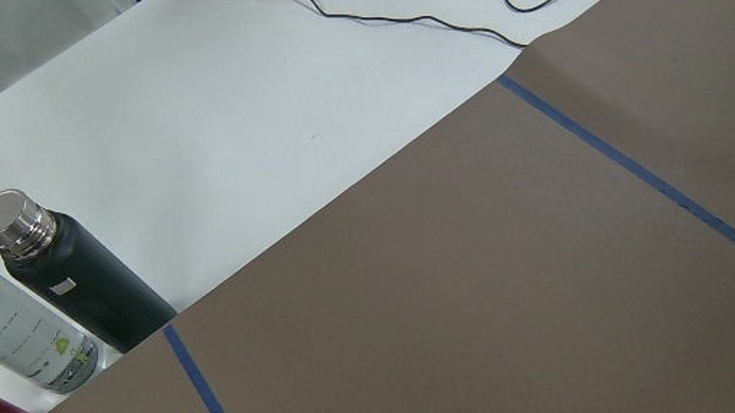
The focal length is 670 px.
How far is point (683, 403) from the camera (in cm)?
46.7
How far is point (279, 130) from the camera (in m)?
0.862
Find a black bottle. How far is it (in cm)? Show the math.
Location: (48, 251)
Endpoints: (44, 298), (96, 240)
Size in pixels = √((96 − 44)² + (298 − 240)²) = 78 px
Actual size ≈ 6.6 cm
Distance from the camera = focal length × actual size / size in pixels = 670 × 6.6 / 78 = 56.7 cm
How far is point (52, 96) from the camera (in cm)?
101.5
